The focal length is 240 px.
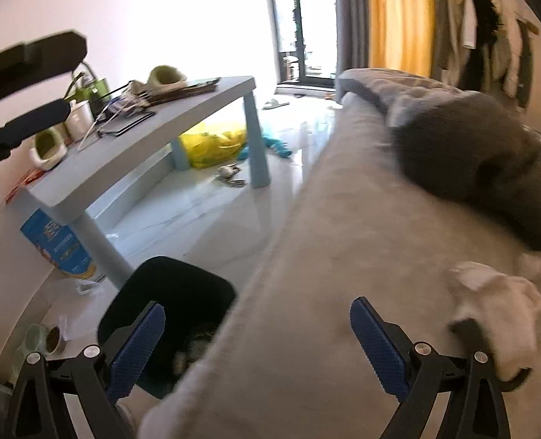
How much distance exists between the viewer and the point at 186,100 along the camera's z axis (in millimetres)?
549

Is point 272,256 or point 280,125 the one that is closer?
point 272,256

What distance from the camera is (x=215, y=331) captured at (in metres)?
0.541

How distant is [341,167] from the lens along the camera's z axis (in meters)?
0.288

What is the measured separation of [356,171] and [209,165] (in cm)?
98.4

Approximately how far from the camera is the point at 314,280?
0.563 ft

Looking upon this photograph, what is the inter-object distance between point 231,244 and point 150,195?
21.47 inches

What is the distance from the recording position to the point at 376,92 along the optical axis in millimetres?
422

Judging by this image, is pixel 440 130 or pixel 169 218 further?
pixel 169 218

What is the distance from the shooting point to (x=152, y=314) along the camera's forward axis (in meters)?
0.089

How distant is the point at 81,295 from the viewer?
2.082 ft

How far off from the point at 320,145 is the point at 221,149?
0.523 m

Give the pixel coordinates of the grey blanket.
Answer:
(470, 158)

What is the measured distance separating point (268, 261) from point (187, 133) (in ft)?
3.428

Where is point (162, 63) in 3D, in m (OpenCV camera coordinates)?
(-0.499, -0.764, 0.868)

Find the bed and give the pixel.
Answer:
(315, 282)

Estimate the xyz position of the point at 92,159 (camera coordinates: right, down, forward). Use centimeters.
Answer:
(-35.7, -13.0, 37.1)

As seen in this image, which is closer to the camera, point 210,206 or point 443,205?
point 443,205

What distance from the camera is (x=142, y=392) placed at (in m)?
0.429
